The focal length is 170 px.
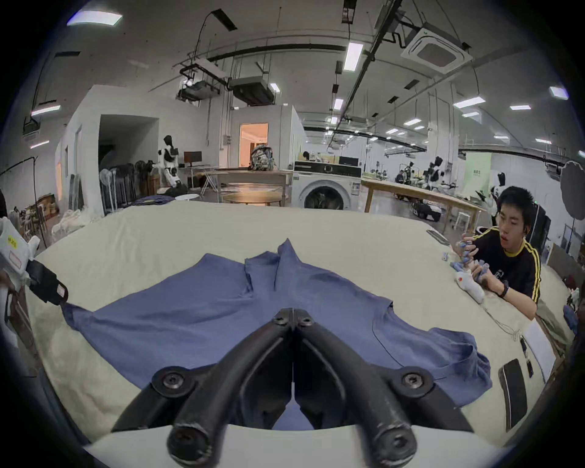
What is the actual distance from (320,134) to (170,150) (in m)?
6.51

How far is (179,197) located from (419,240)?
7.538ft

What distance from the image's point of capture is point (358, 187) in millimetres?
1383

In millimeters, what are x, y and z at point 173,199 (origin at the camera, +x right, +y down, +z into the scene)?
(-861, -249, 1050)

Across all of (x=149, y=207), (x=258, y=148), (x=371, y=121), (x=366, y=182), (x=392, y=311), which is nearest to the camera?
(x=392, y=311)

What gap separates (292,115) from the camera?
5498 millimetres

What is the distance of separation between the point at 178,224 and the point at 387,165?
27.549 feet

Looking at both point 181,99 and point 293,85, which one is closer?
point 181,99

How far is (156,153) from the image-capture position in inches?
139.37

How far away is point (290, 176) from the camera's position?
149.4cm

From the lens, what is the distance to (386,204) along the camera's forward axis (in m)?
4.80

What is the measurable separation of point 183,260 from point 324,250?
41.6 cm

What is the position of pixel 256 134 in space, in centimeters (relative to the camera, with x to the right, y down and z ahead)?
(-143.0, -395.2, 605.9)

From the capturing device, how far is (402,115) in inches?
226.15

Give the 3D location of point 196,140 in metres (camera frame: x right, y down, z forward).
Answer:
(-3.391, -3.312, 4.954)

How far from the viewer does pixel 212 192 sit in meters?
4.58

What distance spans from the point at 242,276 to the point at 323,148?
328.20 inches

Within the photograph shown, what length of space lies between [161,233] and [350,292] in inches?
26.17

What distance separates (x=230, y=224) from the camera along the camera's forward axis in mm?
682

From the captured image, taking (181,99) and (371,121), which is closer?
(181,99)

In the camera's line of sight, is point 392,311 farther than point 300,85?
No

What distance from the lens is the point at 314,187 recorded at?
1441mm

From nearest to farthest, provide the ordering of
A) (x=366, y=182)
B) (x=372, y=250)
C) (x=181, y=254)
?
(x=181, y=254) < (x=372, y=250) < (x=366, y=182)
